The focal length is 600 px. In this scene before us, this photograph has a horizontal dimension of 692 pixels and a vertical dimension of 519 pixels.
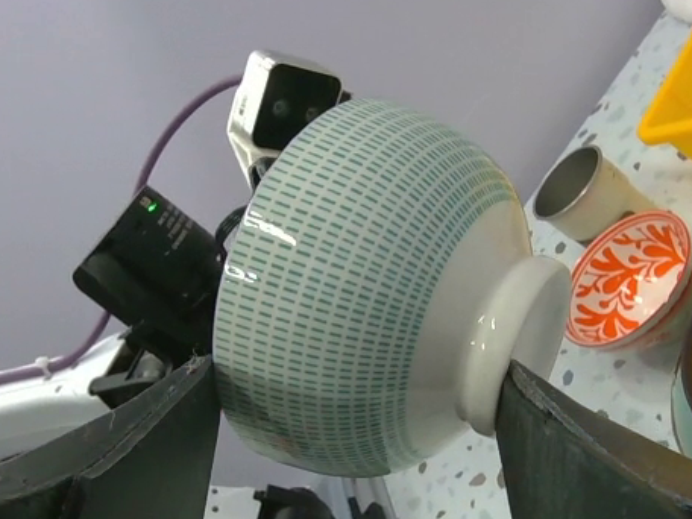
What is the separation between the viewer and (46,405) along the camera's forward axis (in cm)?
40.1

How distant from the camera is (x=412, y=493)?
2.006 feet

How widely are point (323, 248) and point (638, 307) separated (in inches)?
15.86

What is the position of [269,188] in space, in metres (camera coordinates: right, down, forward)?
(-0.017, -0.015, 0.132)

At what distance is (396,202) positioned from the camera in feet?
0.428

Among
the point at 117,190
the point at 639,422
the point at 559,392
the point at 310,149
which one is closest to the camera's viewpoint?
the point at 559,392

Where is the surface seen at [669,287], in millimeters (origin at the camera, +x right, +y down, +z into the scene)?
(241, 21, 435)

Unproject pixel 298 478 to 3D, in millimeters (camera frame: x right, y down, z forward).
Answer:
(-69, 317, 845)

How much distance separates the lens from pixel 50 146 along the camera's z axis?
2.268ft

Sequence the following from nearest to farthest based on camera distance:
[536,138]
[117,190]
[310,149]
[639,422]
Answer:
[310,149] → [639,422] → [117,190] → [536,138]

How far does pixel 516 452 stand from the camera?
0.127 m

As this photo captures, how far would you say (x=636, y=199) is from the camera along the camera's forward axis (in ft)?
1.644

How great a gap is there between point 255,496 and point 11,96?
50.7cm

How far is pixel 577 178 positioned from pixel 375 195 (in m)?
0.474

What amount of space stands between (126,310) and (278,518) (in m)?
0.286

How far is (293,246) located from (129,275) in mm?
205

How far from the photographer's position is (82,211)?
27.92 inches

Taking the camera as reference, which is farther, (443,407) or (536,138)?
(536,138)

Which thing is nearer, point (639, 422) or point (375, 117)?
point (375, 117)

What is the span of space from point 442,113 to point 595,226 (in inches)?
11.98

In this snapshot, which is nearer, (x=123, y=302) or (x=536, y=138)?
(x=123, y=302)

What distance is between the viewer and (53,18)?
662 mm

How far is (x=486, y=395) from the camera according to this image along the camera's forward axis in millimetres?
133
